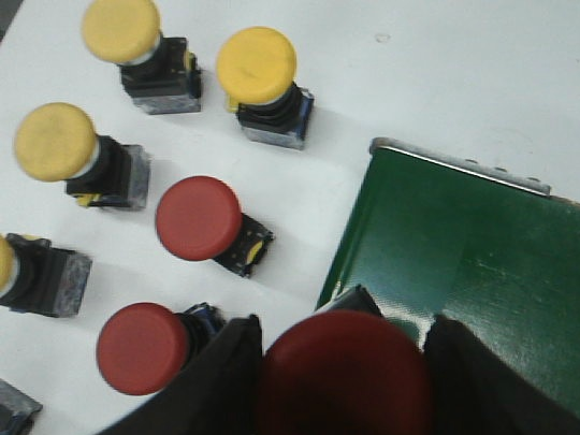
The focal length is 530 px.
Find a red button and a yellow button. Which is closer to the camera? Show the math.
Red button: at (345, 400), depth ≈ 10.2 cm
Yellow button: at (56, 139), depth ≈ 24.4 cm
Depths: 10.2 < 24.4
Answer: red button
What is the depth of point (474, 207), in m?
0.23
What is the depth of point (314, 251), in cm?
30.2
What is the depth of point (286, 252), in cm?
30.2
